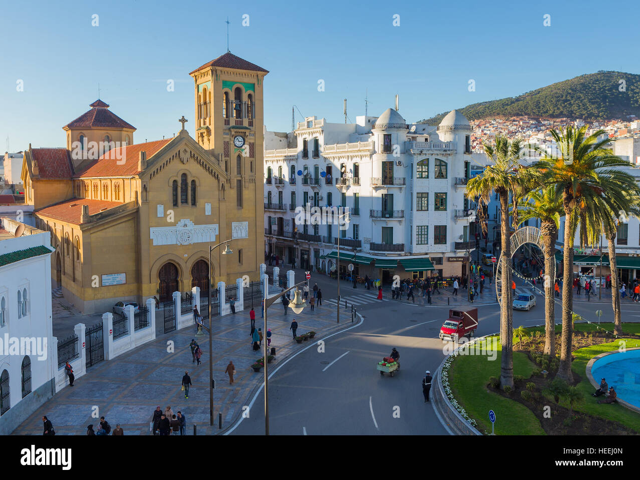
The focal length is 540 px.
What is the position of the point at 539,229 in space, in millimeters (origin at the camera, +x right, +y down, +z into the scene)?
(14199, -665, 34891)

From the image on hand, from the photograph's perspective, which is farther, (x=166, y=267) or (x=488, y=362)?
(x=166, y=267)

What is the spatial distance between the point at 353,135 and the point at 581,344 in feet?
123

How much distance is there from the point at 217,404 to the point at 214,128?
28.7 m

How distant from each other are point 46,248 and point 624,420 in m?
25.6

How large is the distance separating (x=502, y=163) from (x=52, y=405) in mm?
22918

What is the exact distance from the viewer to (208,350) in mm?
32241

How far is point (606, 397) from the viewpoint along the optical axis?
24.0 meters

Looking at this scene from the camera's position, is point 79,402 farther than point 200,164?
No

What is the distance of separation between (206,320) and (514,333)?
2062 centimetres

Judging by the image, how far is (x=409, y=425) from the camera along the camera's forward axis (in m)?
21.8

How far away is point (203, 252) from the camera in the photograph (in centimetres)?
4509

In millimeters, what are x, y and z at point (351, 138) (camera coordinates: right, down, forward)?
(3680, -11826, 62926)

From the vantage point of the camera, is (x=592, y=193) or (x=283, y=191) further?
(x=283, y=191)

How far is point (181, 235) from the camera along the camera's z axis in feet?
143

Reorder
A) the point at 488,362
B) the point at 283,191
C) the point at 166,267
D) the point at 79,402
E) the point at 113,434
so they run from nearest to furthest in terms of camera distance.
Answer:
the point at 113,434 → the point at 79,402 → the point at 488,362 → the point at 166,267 → the point at 283,191

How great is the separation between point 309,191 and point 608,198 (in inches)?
1543

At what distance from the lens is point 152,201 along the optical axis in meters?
42.2

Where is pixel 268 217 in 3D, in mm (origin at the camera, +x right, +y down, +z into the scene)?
(-6658, -2943, 69710)

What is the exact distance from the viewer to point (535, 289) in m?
50.4

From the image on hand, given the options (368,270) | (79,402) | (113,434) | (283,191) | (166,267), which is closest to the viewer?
(113,434)

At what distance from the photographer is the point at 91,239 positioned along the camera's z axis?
3974 centimetres

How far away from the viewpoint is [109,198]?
1887 inches
